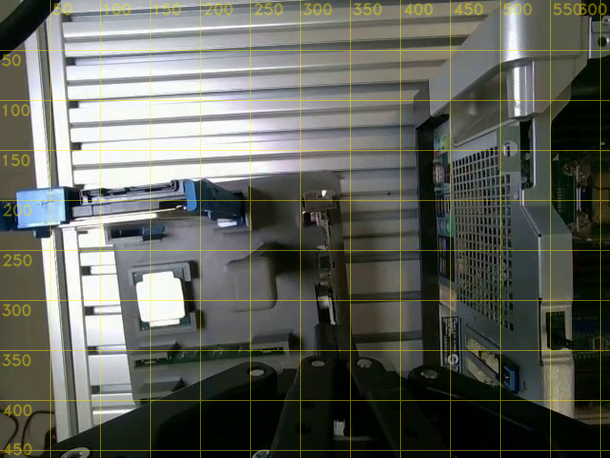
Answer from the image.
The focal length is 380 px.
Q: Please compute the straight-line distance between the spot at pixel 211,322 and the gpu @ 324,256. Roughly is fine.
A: Estimated: 14 cm.
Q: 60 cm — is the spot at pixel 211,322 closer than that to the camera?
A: Yes.
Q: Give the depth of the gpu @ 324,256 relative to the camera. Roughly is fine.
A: 29 cm from the camera.
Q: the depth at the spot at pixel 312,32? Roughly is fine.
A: Estimated at 35 cm.
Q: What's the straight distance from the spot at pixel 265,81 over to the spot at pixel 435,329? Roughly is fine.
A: They're about 28 cm apart.
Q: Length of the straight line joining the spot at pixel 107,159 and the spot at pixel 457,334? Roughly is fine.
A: approx 37 cm
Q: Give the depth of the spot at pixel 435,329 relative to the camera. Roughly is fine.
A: Maybe 35 cm.
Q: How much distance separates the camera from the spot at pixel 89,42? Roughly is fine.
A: Depth: 35 cm.
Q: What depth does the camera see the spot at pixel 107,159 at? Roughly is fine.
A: 36 cm.
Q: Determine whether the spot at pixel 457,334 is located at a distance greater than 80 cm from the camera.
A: No.
